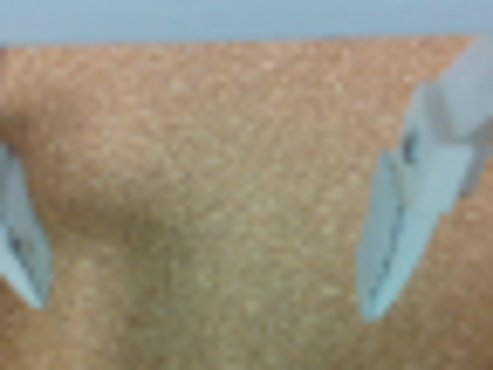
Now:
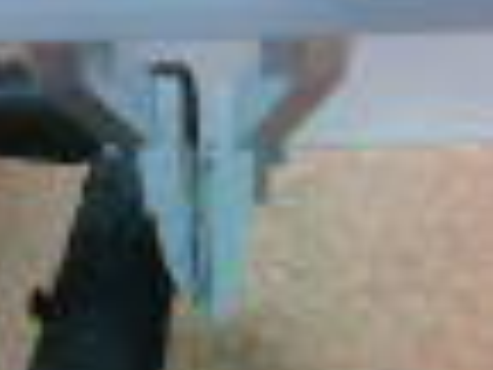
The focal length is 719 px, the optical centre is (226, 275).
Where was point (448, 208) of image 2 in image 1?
[75, 68]
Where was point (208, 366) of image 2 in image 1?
out of view
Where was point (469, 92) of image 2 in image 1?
out of view
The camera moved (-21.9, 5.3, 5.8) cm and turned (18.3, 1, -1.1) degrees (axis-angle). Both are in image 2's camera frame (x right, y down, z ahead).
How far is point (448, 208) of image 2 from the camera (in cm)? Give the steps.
Same point in image 1: (75, 68)
Lens distortion: small
Corrected for the turn = (75, 68) rotated by (-18.3, -1, 1.1) degrees = (70, 300)
Disparity in x = 70 - 448 = -378 px
Pixels from centre = 70 - 226 = -156 px
Depth = (focal length × move right - pixels from centre × move ahead) / disparity = (719 × (-21.9) - (-156) × 5.8) / (-378) = (-15746.1 - (-904.8)) / (-378) = -14841.3 / (-378) = 39.3 cm
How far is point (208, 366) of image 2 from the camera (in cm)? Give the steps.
Same point in image 1: out of view, so can't triangulate
Depth ≈ 33.8 cm
